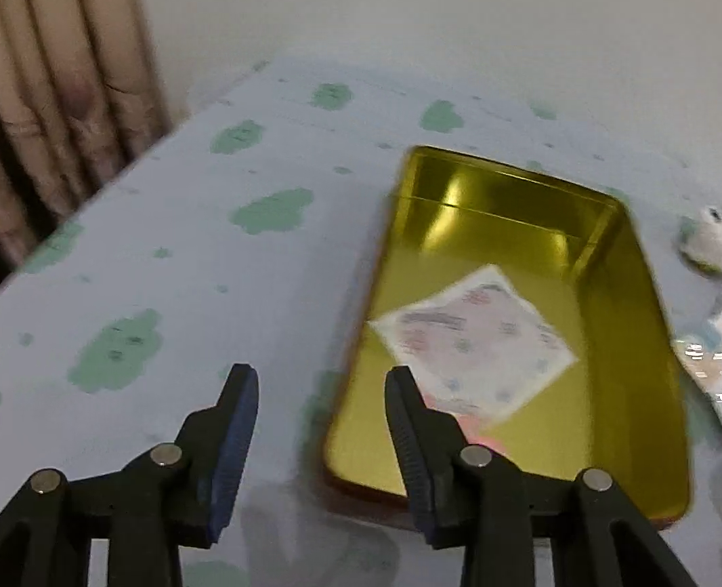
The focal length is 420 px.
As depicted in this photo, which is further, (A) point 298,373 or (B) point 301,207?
(B) point 301,207

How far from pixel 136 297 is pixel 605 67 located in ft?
1.769

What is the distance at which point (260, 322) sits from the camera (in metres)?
0.242

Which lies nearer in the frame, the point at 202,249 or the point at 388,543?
the point at 388,543

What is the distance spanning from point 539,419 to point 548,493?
16.8 centimetres

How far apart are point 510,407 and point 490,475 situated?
0.143 m

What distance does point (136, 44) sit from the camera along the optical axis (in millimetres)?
518

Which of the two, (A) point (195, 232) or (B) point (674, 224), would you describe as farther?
(B) point (674, 224)

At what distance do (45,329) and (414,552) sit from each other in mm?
254

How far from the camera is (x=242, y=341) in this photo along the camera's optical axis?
0.761ft

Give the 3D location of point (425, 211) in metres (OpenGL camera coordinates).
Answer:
(0.050, 0.062, -0.317)

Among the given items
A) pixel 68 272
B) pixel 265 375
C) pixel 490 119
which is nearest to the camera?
pixel 265 375

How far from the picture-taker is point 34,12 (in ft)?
1.141

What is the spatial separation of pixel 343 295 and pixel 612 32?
0.439 m

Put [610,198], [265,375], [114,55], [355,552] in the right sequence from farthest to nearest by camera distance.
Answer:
[114,55] → [610,198] → [265,375] → [355,552]

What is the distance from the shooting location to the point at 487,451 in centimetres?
8.0

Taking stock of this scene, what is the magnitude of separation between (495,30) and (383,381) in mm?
426

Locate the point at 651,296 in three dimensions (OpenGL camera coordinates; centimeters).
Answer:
(18.6, -0.6, -22.1)

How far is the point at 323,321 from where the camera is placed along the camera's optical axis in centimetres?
24.8

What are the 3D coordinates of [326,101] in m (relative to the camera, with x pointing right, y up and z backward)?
(-0.035, 0.213, -0.431)

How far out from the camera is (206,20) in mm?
495

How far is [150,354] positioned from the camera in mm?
217

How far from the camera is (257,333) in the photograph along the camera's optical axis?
237mm
